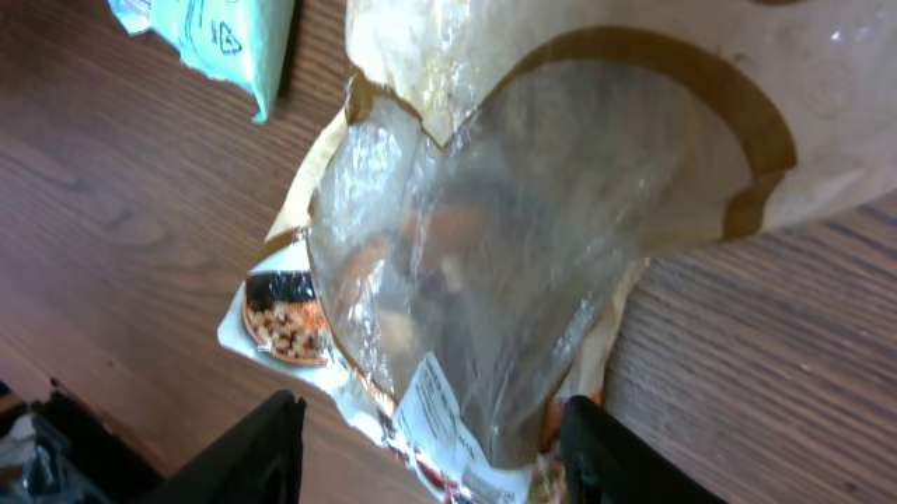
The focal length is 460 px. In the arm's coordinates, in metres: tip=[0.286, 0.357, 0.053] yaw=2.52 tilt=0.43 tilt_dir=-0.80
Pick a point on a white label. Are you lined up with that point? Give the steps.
White label: pixel (437, 434)
Going straight down, the gripper lands at: (523, 298)
Gap right in the picture ≈ -0.012 m
Gap up in the picture ≈ -0.027 m
Picture right, in the arm's axes = (cos(yaw), sin(yaw)) = (cos(2.52), sin(2.52)) = (-0.813, 0.582)
Picture up, in the arm's axes = (-sin(yaw), cos(yaw)) = (-0.582, -0.813)
Move = gap right * picture right + gap up * picture up = -0.012 * (-0.813, 0.582) + (-0.027) * (-0.582, -0.813) = (0.025, 0.015) m
New position = tip + move = (0.286, 0.357) + (0.025, 0.015) = (0.311, 0.372) m
Distance to move = sqrt(0.025^2 + 0.015^2) = 0.029 m
Lined up (within 0.02 m)? 0.029 >= 0.02, so no
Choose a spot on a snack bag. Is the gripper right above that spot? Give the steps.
Snack bag: pixel (229, 34)
Going straight down, the gripper lands at: (523, 298)
Gap right in the picture ≈ -0.089 m
Gap up in the picture ≈ 0.079 m
Picture right, in the arm's axes = (cos(yaw), sin(yaw)) = (cos(2.52), sin(2.52)) = (-0.813, 0.582)
Picture up, in the arm's axes = (-sin(yaw), cos(yaw)) = (-0.582, -0.813)
Move = gap right * picture right + gap up * picture up = -0.089 * (-0.813, 0.582) + 0.079 * (-0.582, -0.813) = (0.026, -0.116) m
New position = tip + move = (0.286, 0.357) + (0.026, -0.116) = (0.312, 0.241) m
Distance to move = sqrt(0.026^2 + (-0.116)^2) = 0.119 m
Lined up (within 0.02 m)? 0.119 >= 0.02, so no
